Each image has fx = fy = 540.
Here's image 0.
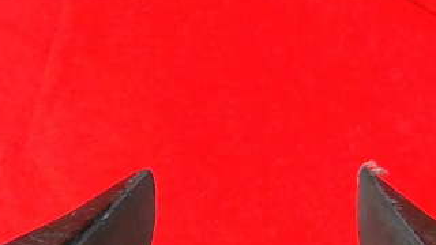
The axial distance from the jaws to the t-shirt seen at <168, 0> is 151 mm.
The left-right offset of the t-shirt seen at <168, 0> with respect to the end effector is 52 mm left.
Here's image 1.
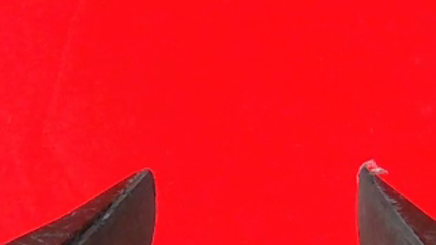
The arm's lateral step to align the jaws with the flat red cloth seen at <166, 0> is 53 mm left.
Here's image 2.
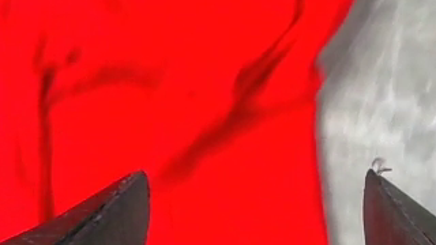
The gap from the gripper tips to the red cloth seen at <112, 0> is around 169 mm.
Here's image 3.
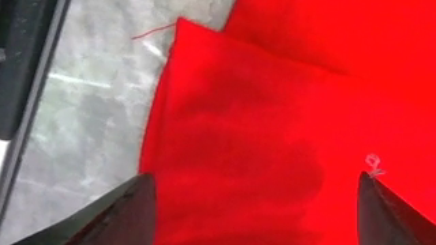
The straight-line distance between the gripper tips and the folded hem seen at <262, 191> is 33 mm.
